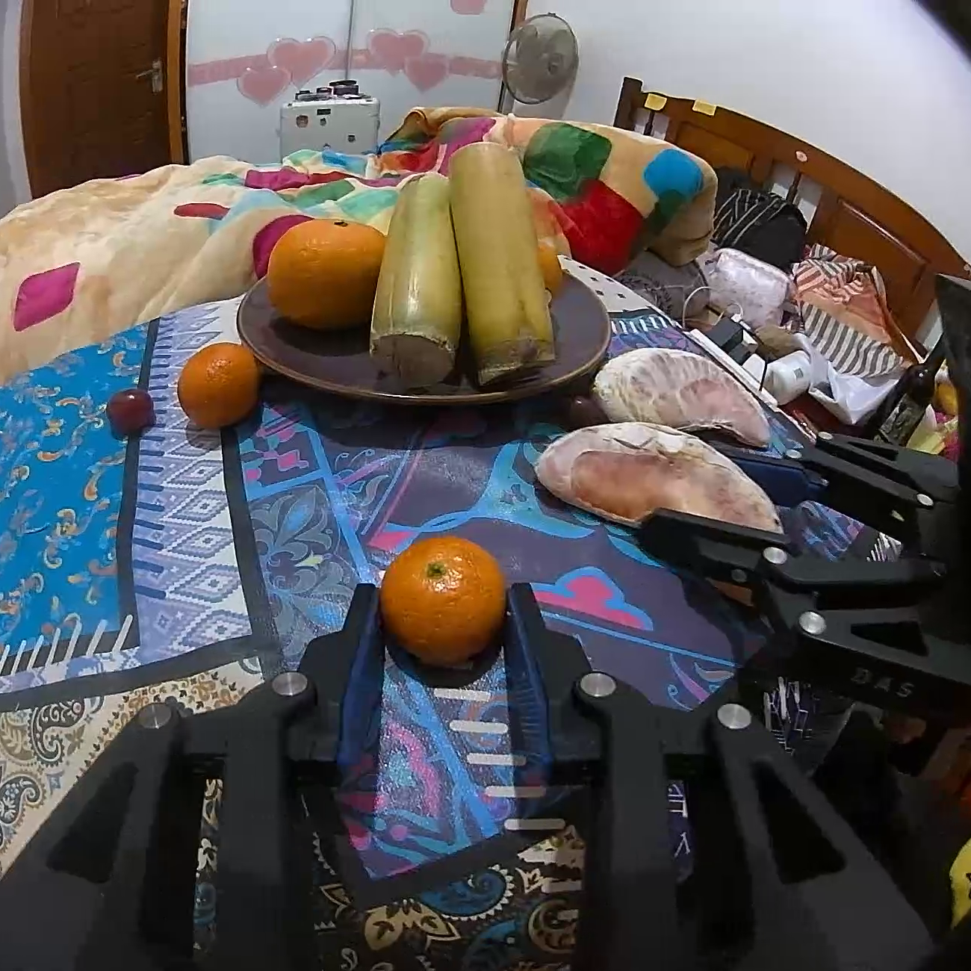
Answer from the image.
| the small mandarin breadth (centimeters) | 3.1 |
| camera-nearest of the dark plate and the colourful quilt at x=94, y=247 | dark plate |
| point-to-point distance the colourful quilt–the dark plate at x=296, y=352 (centimeters) | 44.9 |
| camera-to-small dark red fruit distance (centimeters) | 16.9 |
